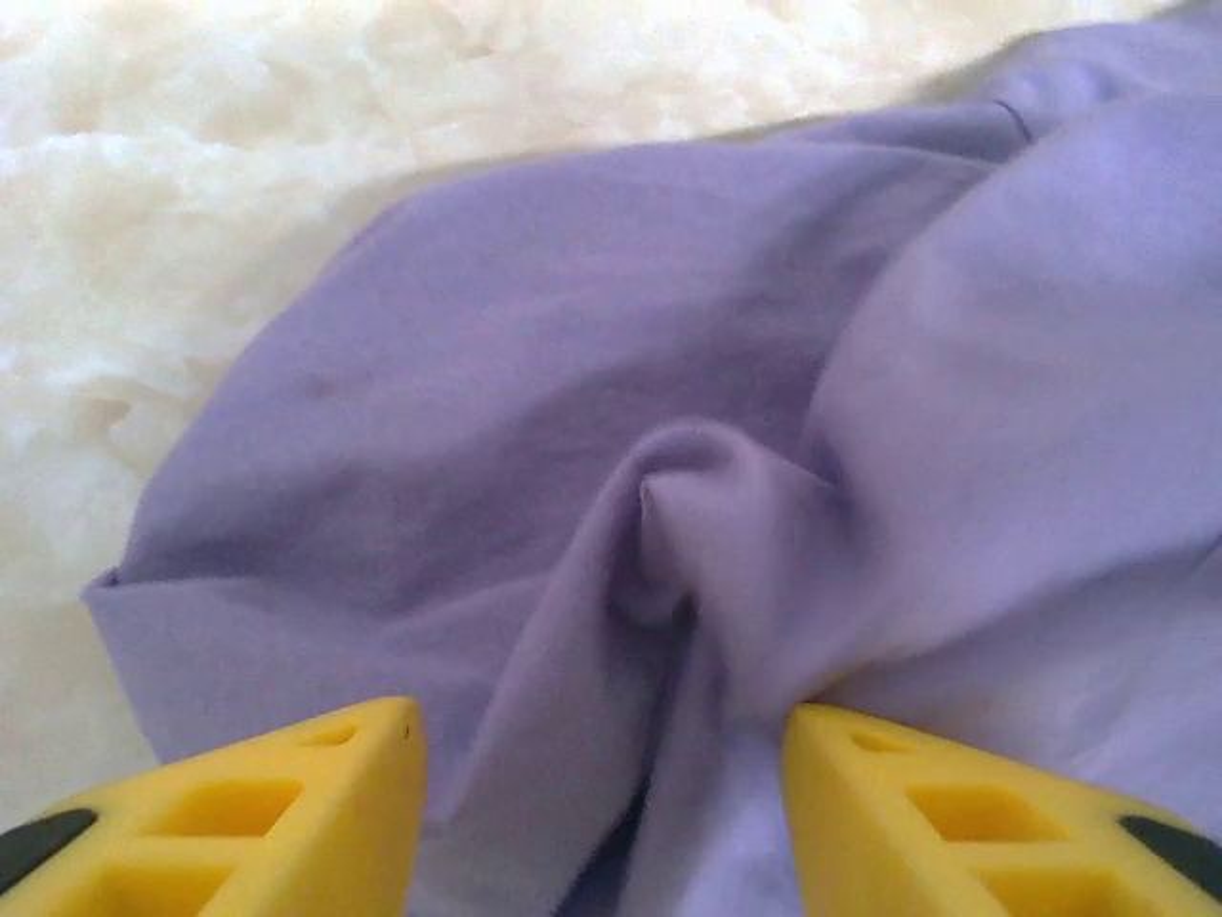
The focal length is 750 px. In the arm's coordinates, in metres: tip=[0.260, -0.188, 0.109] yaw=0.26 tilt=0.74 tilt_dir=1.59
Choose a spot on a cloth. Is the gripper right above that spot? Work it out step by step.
Cloth: pixel (673, 453)
Going straight down, the gripper lands at: (591, 733)
Offset right in the image ≈ 0.012 m
Offset up in the image ≈ 0.039 m
Image right, in the arm's axes = (cos(yaw), sin(yaw)) = (cos(0.26), sin(0.26)) = (0.966, 0.257)
Image up, in the arm's axes = (-sin(yaw), cos(yaw)) = (-0.257, 0.966)
Move = offset right × image right + offset up × image up = 0.012 × (0.966, 0.257) + 0.039 × (-0.257, 0.966) = (0.002, 0.041) m
Target = tip + move = (0.260, -0.188) + (0.002, 0.041) = (0.262, -0.147) m
Length of the move = √(0.002² + 0.041²) = 0.041 m
Lined up (within 0.02 m)? 0.041 ≥ 0.02, so no
